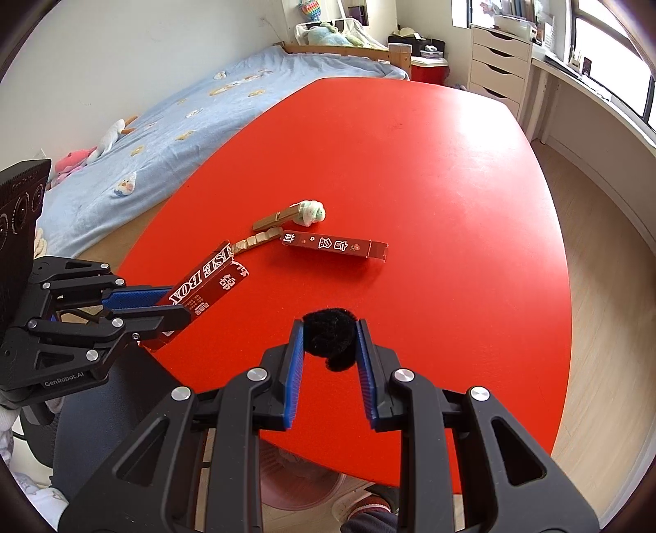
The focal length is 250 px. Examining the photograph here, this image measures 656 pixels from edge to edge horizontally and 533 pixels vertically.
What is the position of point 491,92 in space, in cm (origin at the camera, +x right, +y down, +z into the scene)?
(84.6, -89.4, 86.5)

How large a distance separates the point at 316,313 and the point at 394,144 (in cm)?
28.9

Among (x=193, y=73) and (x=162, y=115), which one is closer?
(x=162, y=115)

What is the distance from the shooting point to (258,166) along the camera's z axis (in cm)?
32.4

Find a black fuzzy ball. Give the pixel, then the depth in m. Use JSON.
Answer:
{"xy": [330, 336], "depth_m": 0.113}

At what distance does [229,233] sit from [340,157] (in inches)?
6.67

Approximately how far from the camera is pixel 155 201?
547 mm

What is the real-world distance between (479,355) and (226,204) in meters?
0.305

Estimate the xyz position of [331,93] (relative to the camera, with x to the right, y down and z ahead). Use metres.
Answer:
(0.008, -0.384, 0.468)

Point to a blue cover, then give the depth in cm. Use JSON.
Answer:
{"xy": [164, 123], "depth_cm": 83.6}

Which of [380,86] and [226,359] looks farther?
[380,86]

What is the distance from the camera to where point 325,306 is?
0.197 meters

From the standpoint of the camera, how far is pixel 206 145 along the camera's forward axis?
55.8 cm

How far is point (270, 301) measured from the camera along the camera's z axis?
8.09 inches

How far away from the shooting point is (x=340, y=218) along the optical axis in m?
0.247

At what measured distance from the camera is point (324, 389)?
161 millimetres

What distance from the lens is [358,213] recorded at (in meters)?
0.247

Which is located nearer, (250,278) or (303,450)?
(303,450)

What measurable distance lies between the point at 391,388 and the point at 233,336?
0.501 feet
